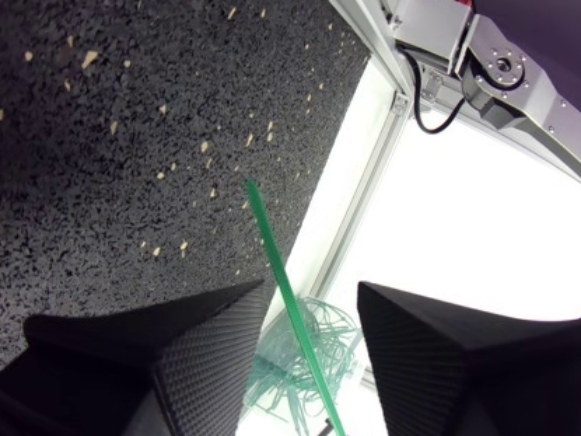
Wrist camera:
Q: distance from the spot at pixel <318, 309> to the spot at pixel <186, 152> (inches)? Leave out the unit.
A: 20.4
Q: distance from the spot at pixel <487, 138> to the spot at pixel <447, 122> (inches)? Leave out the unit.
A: 14.8
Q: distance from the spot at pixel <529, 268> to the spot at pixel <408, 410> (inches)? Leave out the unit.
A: 28.8
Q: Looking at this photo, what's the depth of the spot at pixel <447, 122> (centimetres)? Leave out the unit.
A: 29.8
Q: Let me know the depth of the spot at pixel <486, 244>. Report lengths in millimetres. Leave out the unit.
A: 623
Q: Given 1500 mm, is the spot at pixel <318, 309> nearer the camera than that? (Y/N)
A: Y
